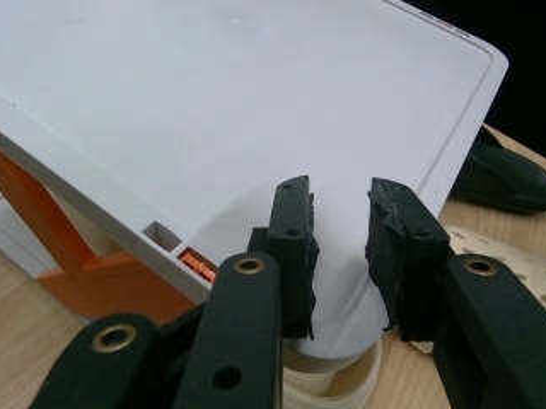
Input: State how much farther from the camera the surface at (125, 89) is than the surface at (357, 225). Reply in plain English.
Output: It's 23 mm deeper.
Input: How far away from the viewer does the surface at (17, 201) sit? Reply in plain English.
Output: About 151 mm.
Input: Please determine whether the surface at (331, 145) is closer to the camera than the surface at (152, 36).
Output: Yes
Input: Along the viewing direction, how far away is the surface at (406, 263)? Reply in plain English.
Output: Looks like 70 mm.
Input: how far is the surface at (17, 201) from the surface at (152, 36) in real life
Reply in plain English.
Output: Estimated: 85 mm.
